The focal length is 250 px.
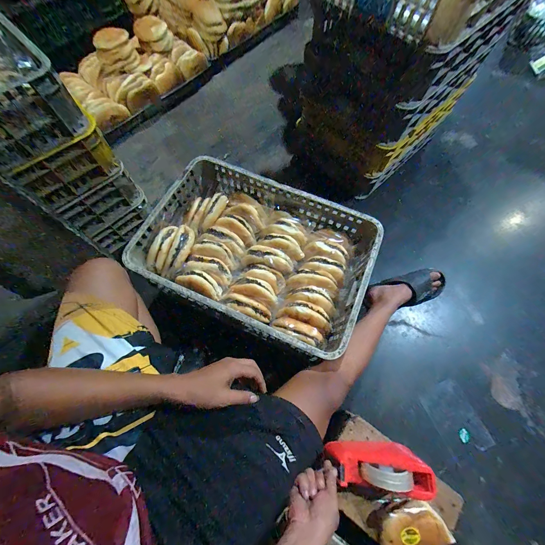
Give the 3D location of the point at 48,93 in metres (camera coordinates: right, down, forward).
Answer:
(-0.476, -0.379, 0.530)

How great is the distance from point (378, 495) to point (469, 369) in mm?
543

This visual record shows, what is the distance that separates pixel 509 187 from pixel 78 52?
2.161 meters

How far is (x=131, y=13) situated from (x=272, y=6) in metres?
0.785

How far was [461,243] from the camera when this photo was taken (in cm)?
116.2

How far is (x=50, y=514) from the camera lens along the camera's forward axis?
216 millimetres

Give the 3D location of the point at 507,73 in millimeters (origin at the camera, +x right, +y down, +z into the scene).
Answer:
(1327, -1120, 1408)

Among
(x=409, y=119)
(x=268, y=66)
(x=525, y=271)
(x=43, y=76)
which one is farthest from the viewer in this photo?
(x=268, y=66)

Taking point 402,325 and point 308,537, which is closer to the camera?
point 308,537

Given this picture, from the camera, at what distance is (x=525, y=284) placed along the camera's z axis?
41.24 inches

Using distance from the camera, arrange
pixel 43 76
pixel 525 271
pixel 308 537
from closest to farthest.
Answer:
1. pixel 308 537
2. pixel 43 76
3. pixel 525 271

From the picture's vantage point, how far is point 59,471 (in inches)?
9.85

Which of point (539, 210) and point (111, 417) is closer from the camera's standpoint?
point (111, 417)

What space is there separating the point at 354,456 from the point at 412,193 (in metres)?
1.126

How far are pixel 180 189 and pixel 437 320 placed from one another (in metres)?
0.990

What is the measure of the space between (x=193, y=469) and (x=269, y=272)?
0.470 m

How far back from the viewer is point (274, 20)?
5.102 feet

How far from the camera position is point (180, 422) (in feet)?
1.433

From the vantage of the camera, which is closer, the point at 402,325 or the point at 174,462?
the point at 174,462

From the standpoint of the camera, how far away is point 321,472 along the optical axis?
0.463 m

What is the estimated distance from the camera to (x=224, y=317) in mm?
784

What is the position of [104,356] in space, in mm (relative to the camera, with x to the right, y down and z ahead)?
(-306, 153, 456)

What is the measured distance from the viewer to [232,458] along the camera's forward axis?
42.5cm
